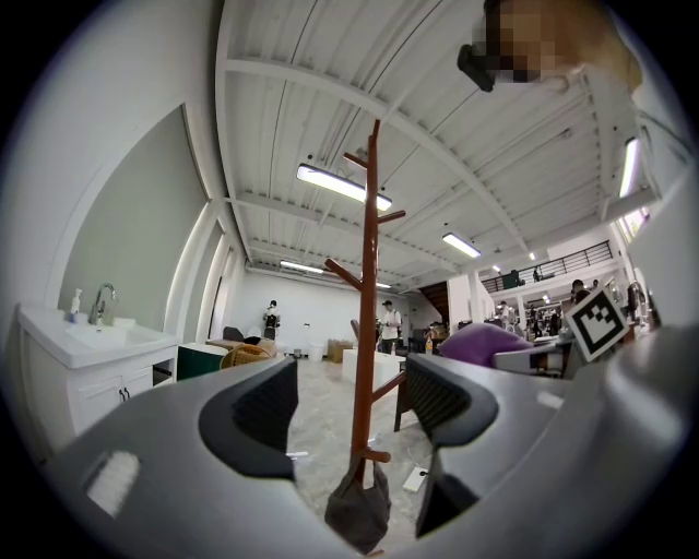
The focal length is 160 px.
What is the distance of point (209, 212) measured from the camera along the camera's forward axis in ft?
5.957

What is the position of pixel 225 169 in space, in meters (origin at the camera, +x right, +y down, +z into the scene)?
(-1.542, -1.323, 1.485)

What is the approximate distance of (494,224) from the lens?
7.742 ft

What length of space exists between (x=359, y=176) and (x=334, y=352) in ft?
14.460

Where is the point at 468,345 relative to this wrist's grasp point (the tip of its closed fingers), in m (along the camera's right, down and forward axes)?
(0.170, 0.051, 0.102)

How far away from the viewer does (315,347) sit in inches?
172.30

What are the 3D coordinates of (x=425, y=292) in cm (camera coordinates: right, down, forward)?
(244.0, 46.8, 520.0)

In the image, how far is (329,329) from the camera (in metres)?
4.812

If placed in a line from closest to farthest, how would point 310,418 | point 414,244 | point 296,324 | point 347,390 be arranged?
point 310,418
point 347,390
point 414,244
point 296,324

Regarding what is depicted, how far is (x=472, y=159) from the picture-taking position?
1.400m

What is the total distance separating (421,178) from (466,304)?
4322 millimetres

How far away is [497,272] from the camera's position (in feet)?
13.300

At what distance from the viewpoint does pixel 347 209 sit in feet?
8.234

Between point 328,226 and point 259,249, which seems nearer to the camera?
point 328,226

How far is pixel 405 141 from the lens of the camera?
4.489 feet

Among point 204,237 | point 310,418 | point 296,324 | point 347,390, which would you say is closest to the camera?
point 310,418

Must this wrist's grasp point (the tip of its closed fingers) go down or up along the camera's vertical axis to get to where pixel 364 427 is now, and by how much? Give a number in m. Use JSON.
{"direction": "down", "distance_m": 0.215}

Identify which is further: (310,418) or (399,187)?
(399,187)

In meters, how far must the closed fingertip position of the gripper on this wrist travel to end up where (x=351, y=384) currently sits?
3.219

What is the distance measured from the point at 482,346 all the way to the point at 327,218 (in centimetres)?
276.4

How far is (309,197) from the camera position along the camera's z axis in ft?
7.515

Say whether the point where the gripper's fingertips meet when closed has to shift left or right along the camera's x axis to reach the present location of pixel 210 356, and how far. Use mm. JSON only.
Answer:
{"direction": "left", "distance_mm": 1384}

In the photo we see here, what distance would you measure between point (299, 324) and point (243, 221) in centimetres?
306.6

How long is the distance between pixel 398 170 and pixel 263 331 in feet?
15.177

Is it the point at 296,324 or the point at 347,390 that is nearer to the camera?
the point at 347,390

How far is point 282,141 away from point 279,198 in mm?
990

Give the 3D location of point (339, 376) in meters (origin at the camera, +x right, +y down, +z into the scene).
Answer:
(-0.279, 2.085, 3.172)
